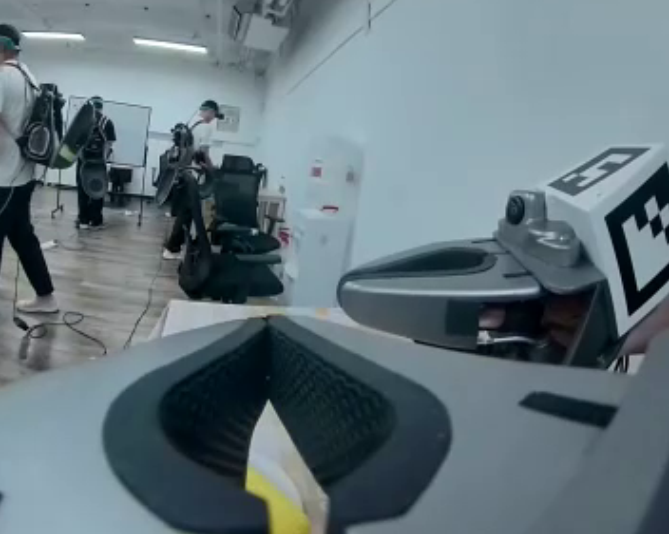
Out of the spot at pixel column 375, row 206 and the spot at pixel column 44, row 76, closest to the camera is the spot at pixel column 375, row 206.
The distance between the lens and the spot at pixel column 263, row 308 is 2.3 ft.
For the spot at pixel column 310, row 272 versus the spot at pixel column 485, row 187, closer to the camera is the spot at pixel column 485, row 187.
